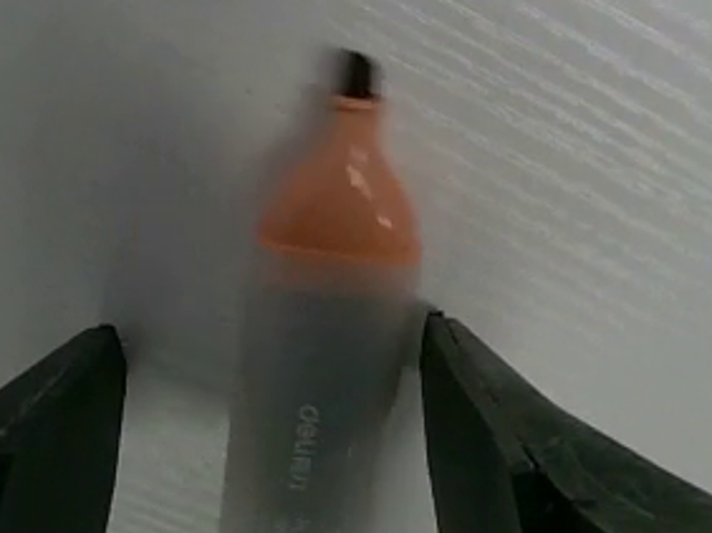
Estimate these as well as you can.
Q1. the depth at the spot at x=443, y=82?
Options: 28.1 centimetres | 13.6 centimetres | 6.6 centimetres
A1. 13.6 centimetres

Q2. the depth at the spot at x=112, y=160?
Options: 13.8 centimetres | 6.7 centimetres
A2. 13.8 centimetres

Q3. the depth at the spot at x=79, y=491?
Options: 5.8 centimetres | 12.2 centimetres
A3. 12.2 centimetres

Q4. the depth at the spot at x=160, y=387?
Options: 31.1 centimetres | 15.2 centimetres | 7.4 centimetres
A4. 15.2 centimetres

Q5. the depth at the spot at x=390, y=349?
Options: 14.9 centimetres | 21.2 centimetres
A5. 14.9 centimetres

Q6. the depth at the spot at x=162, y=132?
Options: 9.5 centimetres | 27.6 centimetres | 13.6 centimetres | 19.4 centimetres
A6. 13.6 centimetres

